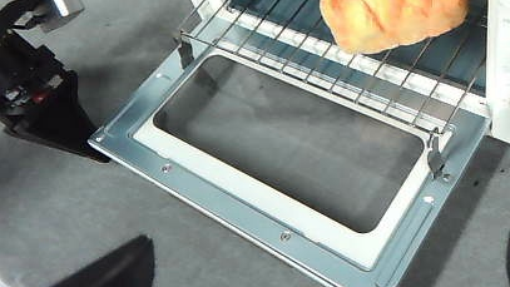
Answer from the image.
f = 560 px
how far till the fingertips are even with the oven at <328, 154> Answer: About 33.1 centimeters.
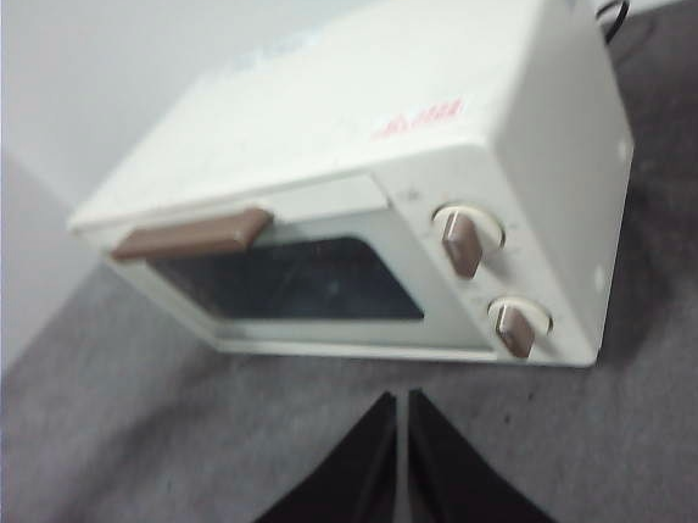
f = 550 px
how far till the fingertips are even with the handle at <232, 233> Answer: About 19.0 centimeters.
